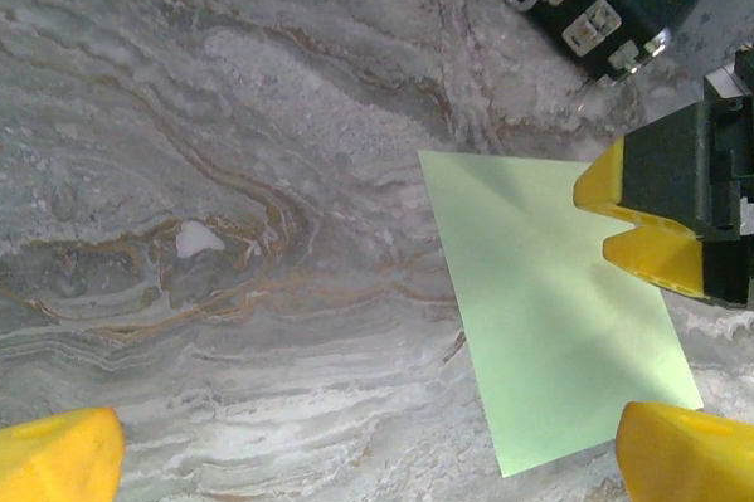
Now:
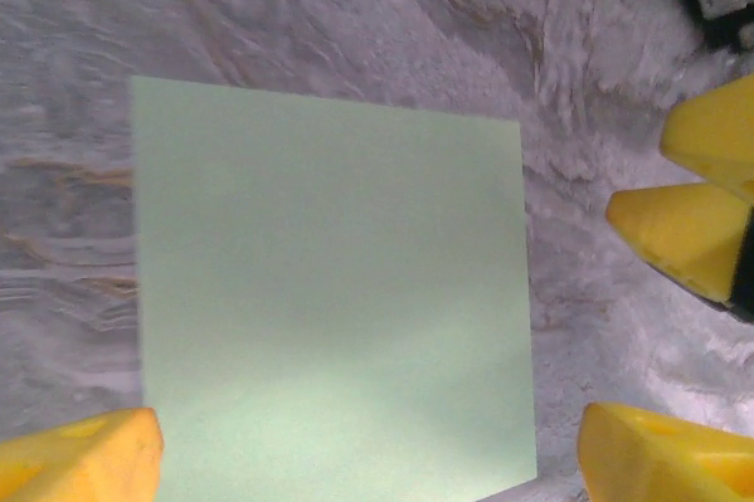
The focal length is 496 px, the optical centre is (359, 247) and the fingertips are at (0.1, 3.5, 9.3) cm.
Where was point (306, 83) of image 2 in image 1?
[254, 155]
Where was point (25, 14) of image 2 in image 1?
[30, 139]
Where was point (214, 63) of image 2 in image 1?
[178, 151]
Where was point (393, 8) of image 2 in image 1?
[314, 91]
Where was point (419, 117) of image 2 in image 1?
[355, 167]
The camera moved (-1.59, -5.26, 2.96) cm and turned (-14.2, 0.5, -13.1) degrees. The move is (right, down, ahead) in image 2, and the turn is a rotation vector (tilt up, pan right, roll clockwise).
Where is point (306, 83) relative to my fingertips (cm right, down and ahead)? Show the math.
In image 1: (254, 155)
Lens distortion: small
Without the rotation = (254, 155) rotated by (14.2, -0.5, 13.1) degrees = (281, -5)
Shift in y = -5 − 83 = -88 px
Pixels from centre = -5 − 247 = -252 px
Depth = (focal length × move down − pixels from centre × move ahead) ÷ shift = (496 × (-5.26) − (-252) × 2.96) ÷ (-88) = (-2608.96 − (-745.92)) ÷ (-88) = -1863.04 ÷ (-88) = 21.2 cm
Right of the camera = (x − centre x) × depth ÷ focal length = (306 − 359) × 21.2 ÷ 496 = -2.3 cm
Down from the camera = (y − centre y) × depth ÷ focal length = (83 − 247) × 21.2 ÷ 496 = -7.0 cm
From the fingertips = (right, down, depth) − fingertips = (-2.3, -7.0, 21.2) − (0.1, 3.5, 9.3) = (-2.4, -10.5, 11.9) cm
Between the fingers? no
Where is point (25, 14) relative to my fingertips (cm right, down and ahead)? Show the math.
In image 1: (30, 139)
Lens distortion: small
Without the rotation = (30, 139) rotated by (14.2, -0.5, 13.1) degrees = (38, -85)
Shift in y = -85 − 14 = -99 px
Pixels from centre = -85 − 247 = -332 px
Depth = (focal length × move down − pixels from centre × move ahead) ÷ shift = (496 × (-5.26) − (-332) × 2.96) ÷ (-99) = (-2608.96 − (-982.72)) ÷ (-99) = -1626.24 ÷ (-99) = 16.4 cm
Right of the camera ≈ -11.2 cm
Down from the camera ≈ -7.9 cm
From the fingertips = (right, down, depth) − fingertips = (-11.2, -7.9, 16.4) − (0.1, 3.5, 9.3) = (-11.3, -11.4, 7.1) cm
Between the fingers? no
